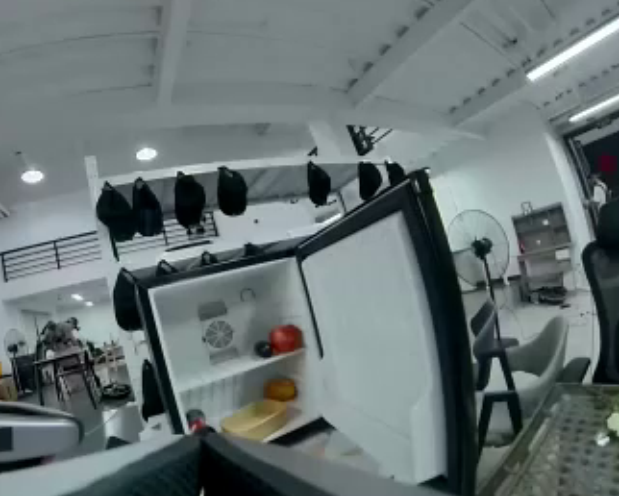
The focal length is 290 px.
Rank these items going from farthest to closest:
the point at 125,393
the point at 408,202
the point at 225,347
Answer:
the point at 125,393 > the point at 225,347 > the point at 408,202

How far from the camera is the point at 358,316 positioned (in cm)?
54.5

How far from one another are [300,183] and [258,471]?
6.962 ft

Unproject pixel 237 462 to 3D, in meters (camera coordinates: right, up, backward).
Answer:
(-0.019, -0.070, -0.078)

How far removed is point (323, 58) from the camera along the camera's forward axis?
2522mm

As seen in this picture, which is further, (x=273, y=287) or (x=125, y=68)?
(x=125, y=68)

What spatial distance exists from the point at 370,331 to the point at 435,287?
0.18m

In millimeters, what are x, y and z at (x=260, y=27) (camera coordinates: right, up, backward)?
(-244, 1620, -1930)

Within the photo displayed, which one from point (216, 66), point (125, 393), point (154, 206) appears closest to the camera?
point (154, 206)

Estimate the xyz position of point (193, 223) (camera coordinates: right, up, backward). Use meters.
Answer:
(-0.551, 0.129, -1.337)

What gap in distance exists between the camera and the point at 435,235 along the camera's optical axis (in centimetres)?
37.0

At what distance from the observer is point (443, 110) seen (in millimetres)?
4103

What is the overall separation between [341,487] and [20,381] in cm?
603.1

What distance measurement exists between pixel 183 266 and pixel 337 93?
107.05 inches

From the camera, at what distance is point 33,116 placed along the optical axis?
144.1cm

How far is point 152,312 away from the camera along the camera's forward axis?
1.758ft

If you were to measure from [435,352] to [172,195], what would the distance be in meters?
1.38

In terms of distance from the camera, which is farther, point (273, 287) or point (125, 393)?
point (125, 393)

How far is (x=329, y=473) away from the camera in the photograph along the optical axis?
2.97 inches

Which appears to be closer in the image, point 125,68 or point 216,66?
point 125,68

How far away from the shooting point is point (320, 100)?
2936 millimetres

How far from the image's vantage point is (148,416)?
95.1cm

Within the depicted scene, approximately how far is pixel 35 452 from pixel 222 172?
1.47 meters
